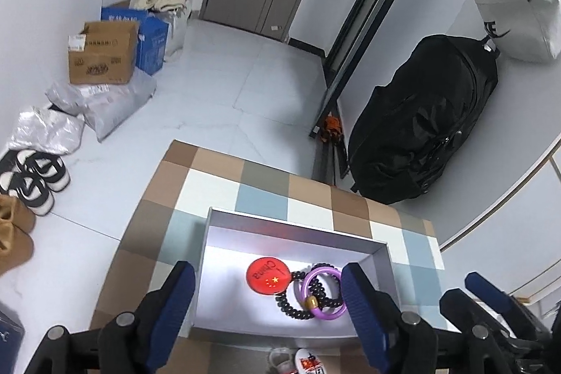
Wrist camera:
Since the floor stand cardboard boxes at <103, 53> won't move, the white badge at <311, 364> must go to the left in the image to meet it.
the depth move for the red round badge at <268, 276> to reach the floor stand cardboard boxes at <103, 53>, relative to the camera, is farther
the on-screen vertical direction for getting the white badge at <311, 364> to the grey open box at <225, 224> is up
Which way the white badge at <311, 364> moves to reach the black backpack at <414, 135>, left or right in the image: right.
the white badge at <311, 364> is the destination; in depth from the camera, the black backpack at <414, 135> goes closer
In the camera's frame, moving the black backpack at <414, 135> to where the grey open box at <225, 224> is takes 33.2 centimeters left, 15.3 centimeters down and 22.8 centimeters back.
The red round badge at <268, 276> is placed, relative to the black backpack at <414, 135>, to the left in this shot.
